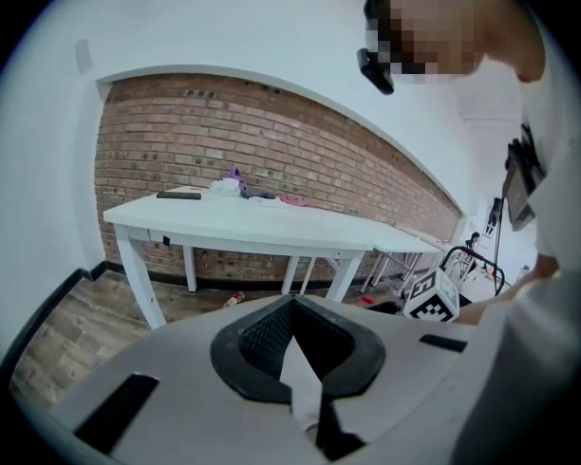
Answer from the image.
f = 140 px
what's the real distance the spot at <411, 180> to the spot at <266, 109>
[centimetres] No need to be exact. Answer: 151 cm
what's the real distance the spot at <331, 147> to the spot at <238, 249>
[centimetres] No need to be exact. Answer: 90 cm
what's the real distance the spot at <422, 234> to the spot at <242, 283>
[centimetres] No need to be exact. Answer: 188 cm
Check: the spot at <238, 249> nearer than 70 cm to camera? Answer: yes
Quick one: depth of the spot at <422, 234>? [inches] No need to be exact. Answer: 49 in
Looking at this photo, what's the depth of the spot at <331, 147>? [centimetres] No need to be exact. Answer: 86 cm
